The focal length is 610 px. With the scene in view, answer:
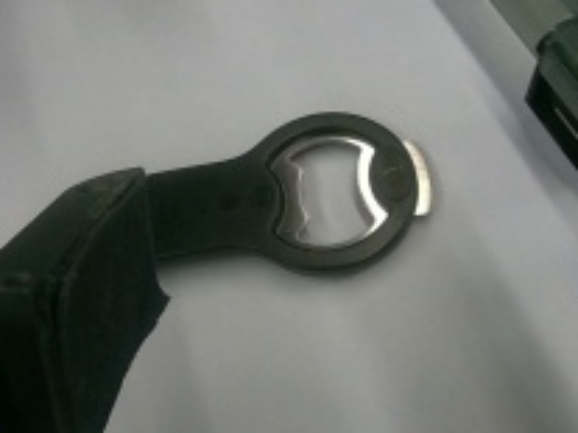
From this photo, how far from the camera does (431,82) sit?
0.171 m

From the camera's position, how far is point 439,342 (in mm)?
138

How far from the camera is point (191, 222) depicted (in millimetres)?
155

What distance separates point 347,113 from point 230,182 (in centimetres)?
3.7

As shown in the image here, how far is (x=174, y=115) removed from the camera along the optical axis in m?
0.188

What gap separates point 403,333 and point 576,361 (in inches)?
1.51

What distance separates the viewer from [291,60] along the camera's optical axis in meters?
0.187

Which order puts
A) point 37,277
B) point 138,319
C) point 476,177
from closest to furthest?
point 37,277, point 138,319, point 476,177

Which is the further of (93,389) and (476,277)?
(476,277)

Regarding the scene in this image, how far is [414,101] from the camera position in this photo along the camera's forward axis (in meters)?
0.169

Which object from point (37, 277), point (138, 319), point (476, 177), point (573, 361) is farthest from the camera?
point (476, 177)

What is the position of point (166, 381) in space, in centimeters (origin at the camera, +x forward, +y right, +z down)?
(15.1, -3.0, 4.0)

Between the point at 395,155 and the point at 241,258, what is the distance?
48 mm

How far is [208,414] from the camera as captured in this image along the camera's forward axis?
144 millimetres

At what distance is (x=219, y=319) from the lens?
154mm

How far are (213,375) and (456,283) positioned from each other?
0.063 metres

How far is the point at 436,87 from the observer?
0.555 feet

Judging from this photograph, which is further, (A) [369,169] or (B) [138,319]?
(A) [369,169]

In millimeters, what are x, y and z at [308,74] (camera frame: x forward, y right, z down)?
(183, 6, -43)

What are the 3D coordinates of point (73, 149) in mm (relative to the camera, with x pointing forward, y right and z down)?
(192, -66, -21)

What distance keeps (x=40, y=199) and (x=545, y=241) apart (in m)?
0.143

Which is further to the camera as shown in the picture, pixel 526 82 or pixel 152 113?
pixel 152 113
